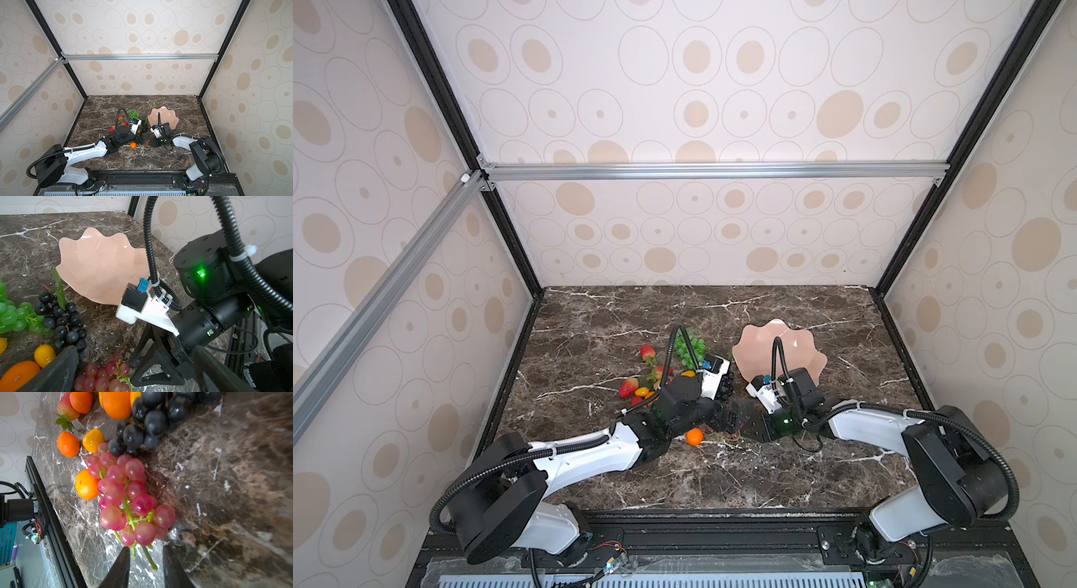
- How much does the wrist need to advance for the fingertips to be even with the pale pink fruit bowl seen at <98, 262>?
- ~285 millimetres
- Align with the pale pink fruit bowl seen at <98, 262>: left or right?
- left
